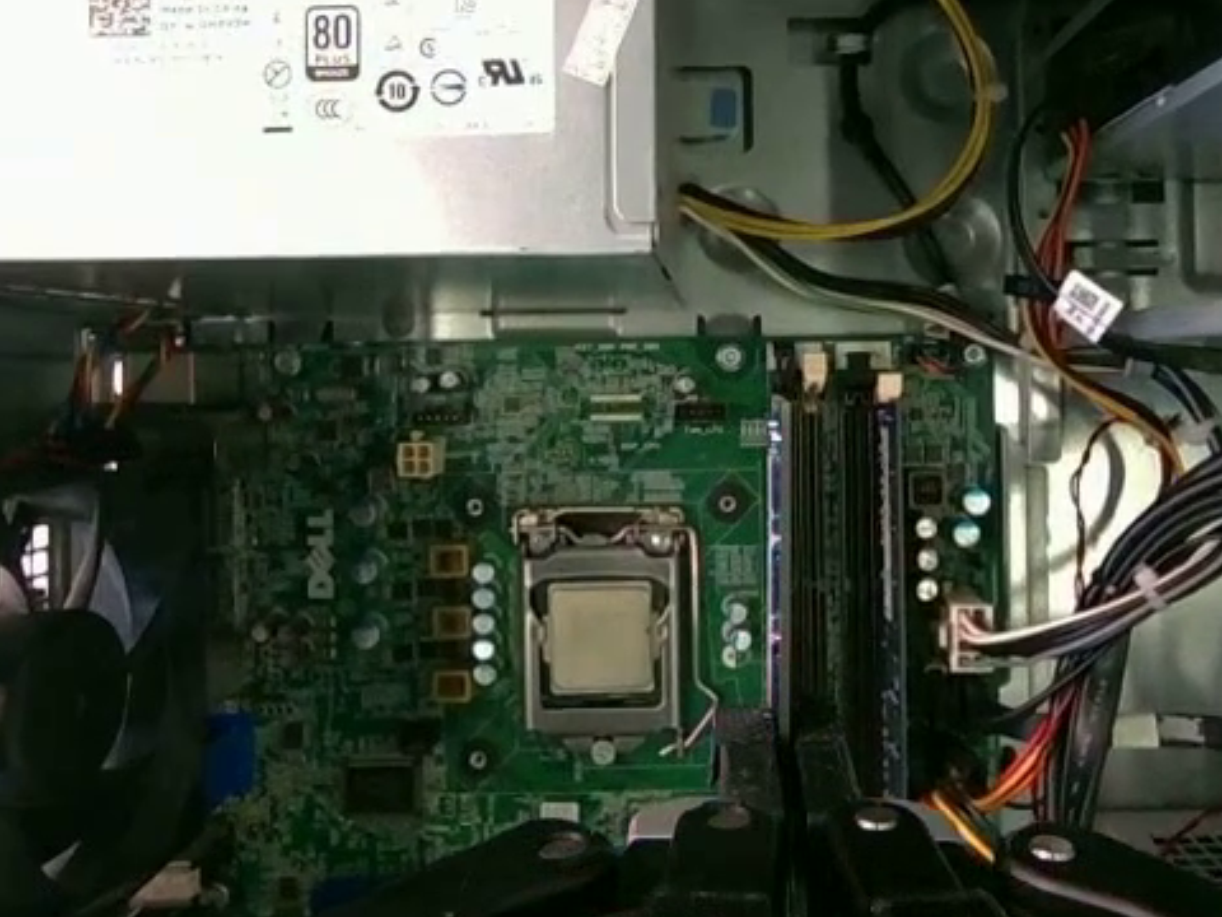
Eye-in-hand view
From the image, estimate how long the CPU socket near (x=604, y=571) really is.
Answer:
6.6cm.
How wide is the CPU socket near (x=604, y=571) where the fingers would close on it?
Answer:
4.5cm.
